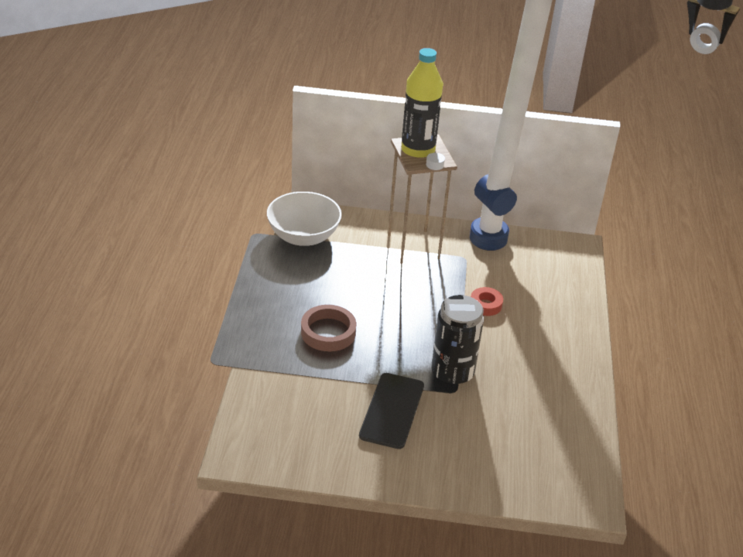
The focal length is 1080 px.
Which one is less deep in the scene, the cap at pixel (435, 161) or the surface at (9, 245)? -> The cap at pixel (435, 161).
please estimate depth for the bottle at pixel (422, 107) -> About 6.3 feet.
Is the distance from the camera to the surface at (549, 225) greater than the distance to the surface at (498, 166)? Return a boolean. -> True
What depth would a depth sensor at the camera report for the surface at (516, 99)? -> About 6.4 feet.
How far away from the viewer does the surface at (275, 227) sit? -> About 6.9 feet.
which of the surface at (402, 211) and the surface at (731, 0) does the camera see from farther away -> The surface at (402, 211).
